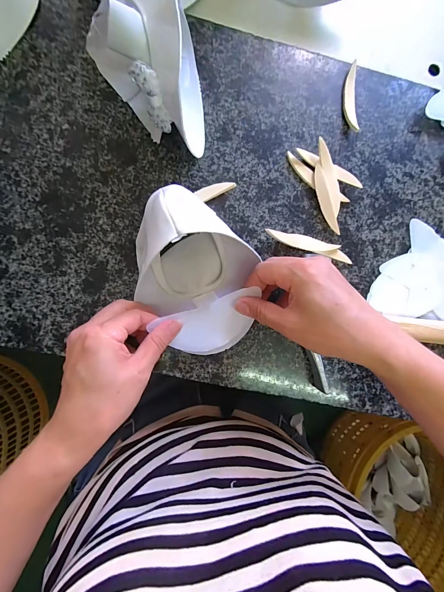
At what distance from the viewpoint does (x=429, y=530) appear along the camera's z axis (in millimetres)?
933

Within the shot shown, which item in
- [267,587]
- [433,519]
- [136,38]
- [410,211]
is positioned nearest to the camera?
[267,587]

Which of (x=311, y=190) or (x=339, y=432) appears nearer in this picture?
(x=311, y=190)

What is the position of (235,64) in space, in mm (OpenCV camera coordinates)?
(14, -252, 309)

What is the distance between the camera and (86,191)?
0.958 ft

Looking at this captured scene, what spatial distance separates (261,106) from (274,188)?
0.091 metres

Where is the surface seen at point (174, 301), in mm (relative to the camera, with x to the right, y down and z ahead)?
(-49, 6, 292)

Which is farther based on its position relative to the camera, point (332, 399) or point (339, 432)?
point (339, 432)

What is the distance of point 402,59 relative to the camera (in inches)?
13.67

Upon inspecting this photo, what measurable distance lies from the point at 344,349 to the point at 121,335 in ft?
0.581

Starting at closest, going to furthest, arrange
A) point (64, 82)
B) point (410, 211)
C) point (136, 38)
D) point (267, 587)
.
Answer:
point (267, 587) < point (136, 38) < point (64, 82) < point (410, 211)

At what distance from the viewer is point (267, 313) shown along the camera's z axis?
0.251 metres

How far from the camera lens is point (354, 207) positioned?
32.1 centimetres

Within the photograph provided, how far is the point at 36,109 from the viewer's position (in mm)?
287

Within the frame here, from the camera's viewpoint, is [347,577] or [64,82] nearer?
[347,577]

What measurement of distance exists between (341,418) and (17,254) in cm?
109.9

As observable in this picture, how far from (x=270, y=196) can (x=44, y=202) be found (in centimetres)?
23.5

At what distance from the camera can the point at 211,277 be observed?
29.3cm

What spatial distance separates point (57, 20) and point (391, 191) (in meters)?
0.398

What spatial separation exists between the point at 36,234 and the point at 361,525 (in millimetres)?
401

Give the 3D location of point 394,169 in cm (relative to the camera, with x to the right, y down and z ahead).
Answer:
(19.8, -14.5, 32.6)

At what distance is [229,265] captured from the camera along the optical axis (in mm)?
296

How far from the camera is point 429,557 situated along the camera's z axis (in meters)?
0.906
